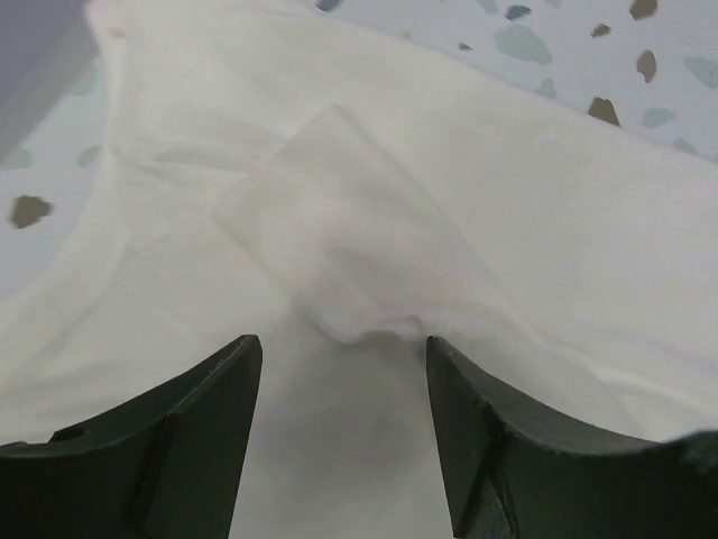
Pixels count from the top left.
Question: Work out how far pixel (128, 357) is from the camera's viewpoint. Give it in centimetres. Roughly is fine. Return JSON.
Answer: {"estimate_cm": 19}

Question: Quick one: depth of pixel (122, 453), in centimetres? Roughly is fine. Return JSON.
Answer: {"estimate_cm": 6}

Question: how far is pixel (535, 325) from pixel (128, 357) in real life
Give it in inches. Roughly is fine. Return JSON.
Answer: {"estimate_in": 7}

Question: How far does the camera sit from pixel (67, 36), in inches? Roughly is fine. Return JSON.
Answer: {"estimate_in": 8}

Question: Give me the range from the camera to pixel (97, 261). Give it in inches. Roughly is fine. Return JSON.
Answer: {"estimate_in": 8}

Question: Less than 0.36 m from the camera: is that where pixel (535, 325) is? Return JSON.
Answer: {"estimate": true}

